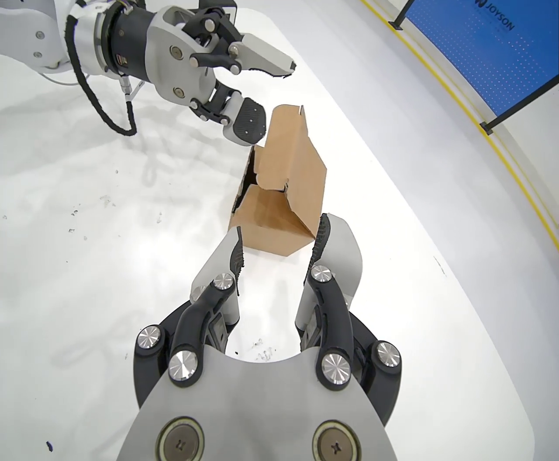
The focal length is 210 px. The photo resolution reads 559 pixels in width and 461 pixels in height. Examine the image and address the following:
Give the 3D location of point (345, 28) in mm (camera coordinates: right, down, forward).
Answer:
(660, -1692, 1743)

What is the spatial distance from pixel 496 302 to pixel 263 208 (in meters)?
1.82

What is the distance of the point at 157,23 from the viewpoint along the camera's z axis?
155mm

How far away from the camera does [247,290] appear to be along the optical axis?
24.3cm

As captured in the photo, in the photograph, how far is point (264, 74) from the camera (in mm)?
369

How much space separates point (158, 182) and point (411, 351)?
39.1cm

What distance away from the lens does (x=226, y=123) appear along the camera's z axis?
237 mm

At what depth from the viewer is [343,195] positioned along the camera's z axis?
0.32 metres

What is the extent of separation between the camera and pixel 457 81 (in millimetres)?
1903

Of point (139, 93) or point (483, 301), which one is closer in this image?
point (139, 93)

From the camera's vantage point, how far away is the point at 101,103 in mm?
281

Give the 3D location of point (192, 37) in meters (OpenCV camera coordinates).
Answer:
(-0.064, -0.152, 0.167)

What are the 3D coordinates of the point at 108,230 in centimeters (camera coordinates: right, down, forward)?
(-18.0, 1.0, 23.1)

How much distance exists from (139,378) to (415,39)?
3.09m

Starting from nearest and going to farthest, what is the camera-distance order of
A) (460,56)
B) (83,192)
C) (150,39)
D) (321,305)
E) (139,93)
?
(321,305), (150,39), (83,192), (139,93), (460,56)

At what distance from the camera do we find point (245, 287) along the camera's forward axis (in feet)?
0.80

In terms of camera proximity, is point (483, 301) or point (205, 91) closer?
point (205, 91)

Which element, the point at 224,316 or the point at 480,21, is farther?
the point at 480,21

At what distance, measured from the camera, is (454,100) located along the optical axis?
6.201ft

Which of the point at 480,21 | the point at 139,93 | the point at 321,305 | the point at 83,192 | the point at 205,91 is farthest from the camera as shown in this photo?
the point at 480,21

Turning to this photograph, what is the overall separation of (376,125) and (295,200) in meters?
1.57

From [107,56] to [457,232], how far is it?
69.54 inches

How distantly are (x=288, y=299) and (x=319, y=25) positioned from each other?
2248mm
